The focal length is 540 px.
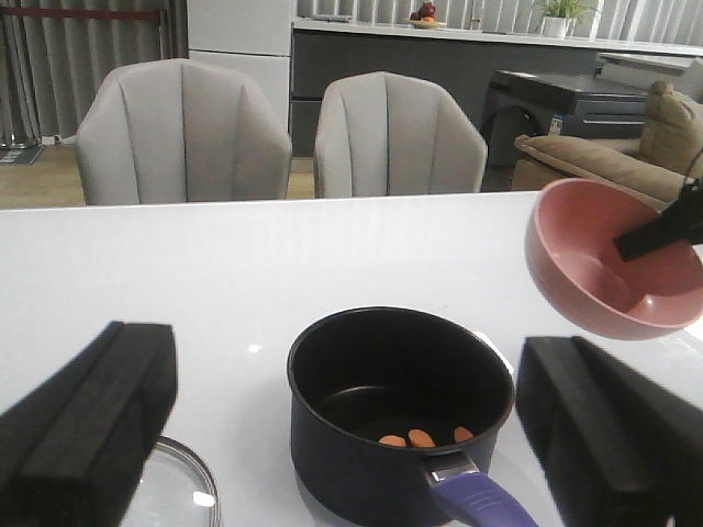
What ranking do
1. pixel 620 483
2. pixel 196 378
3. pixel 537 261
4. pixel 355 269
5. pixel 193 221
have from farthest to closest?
pixel 193 221
pixel 355 269
pixel 196 378
pixel 537 261
pixel 620 483

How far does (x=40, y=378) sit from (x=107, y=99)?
0.896 metres

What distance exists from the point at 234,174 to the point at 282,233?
1.916 feet

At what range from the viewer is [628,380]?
84mm

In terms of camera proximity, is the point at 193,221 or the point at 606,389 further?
the point at 193,221

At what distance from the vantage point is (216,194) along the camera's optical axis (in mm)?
1372

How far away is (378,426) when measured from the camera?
46.4 cm

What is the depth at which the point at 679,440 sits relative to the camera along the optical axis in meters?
0.071

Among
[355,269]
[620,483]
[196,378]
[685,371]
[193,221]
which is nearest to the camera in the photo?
[620,483]

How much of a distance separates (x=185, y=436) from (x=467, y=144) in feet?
3.780

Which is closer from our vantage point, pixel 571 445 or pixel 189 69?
pixel 571 445

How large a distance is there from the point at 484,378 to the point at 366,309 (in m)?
0.116

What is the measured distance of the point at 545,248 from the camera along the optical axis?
0.381 metres

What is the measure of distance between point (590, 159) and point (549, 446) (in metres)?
1.800

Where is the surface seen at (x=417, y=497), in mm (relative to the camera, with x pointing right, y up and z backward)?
(42, -168, -351)

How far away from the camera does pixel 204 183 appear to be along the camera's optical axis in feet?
4.483

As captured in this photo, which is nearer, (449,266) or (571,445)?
(571,445)

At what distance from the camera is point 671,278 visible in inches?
15.98

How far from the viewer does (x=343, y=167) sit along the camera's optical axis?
4.518 feet

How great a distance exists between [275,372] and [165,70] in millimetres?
1023

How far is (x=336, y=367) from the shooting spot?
19.06 inches

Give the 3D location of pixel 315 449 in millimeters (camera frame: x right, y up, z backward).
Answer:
(-25, -144, -371)

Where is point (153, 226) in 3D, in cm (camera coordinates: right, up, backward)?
(-29.8, 1.9, -81.1)
